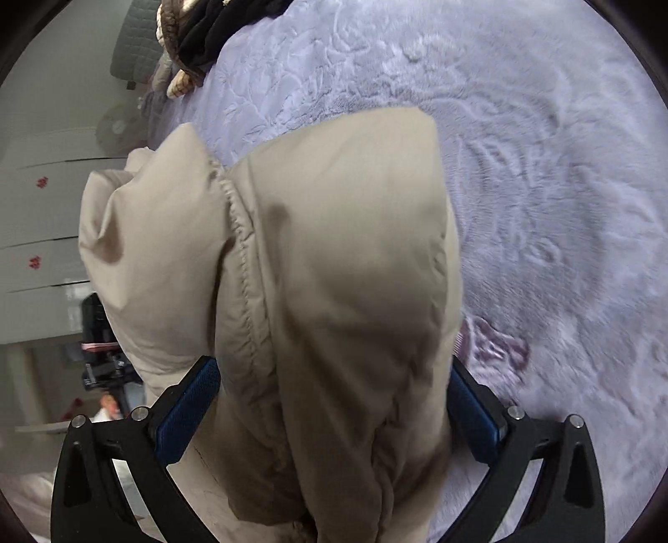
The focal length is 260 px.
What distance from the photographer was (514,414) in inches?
2.26

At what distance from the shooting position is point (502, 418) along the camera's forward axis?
57 mm
